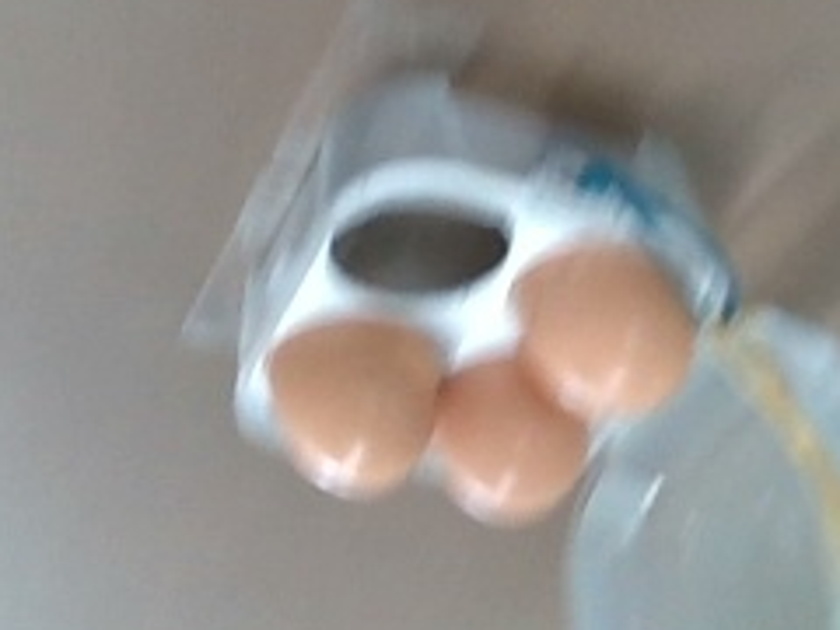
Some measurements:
The real-world width of the egg seen at [610, 334] is close to 39mm.
